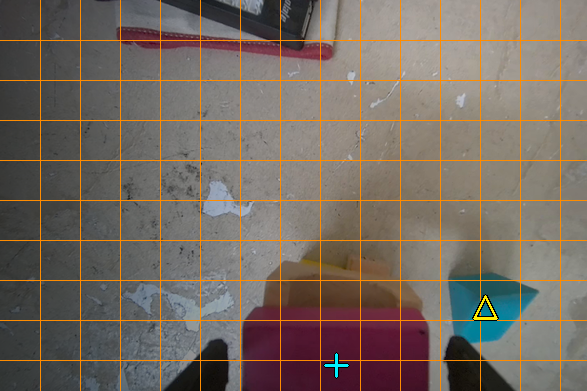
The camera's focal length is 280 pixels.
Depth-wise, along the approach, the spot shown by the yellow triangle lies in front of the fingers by 1.7 inches.
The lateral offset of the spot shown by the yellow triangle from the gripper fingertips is 3.1 inches right.
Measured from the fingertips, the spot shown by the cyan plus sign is 0.2 inches away.
